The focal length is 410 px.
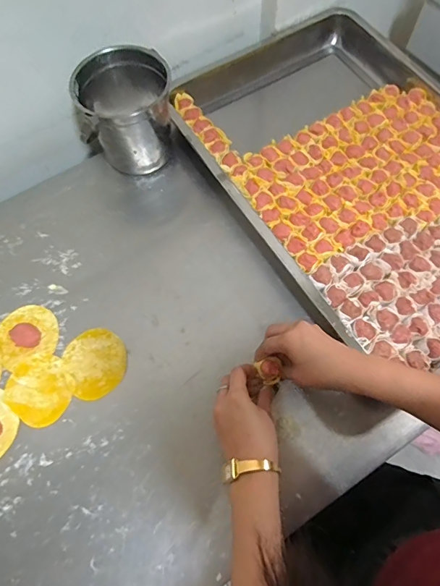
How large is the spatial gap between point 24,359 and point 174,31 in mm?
541

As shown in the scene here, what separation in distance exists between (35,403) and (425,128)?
0.68 m

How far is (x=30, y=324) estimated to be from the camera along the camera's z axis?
0.55m

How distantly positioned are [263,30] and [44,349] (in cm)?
62.8

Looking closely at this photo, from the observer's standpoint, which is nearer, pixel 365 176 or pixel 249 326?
pixel 249 326

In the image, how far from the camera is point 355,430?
0.49 meters

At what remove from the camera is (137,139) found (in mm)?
612

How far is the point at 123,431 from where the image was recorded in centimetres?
49.6

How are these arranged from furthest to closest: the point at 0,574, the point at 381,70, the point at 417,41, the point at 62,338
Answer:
the point at 417,41
the point at 381,70
the point at 62,338
the point at 0,574

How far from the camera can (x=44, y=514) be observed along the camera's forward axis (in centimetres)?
46.2

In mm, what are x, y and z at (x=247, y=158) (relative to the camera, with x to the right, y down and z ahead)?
(42, -203, 619)

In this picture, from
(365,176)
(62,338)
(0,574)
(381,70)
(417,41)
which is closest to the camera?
(0,574)

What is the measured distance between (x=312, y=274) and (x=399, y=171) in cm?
21.7

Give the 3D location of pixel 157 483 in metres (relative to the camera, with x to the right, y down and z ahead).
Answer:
(-0.072, 0.220, 0.473)

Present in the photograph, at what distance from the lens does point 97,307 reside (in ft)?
1.84

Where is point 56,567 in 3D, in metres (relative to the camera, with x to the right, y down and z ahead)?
(-0.177, 0.296, 0.442)

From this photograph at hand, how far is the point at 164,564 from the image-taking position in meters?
0.44

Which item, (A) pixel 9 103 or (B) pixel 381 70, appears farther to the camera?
(B) pixel 381 70

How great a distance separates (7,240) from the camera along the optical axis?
1.996 ft

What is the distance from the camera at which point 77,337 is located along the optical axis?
545 mm

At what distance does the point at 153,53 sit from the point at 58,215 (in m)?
0.27

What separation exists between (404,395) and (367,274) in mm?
198

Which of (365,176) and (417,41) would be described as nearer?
(365,176)
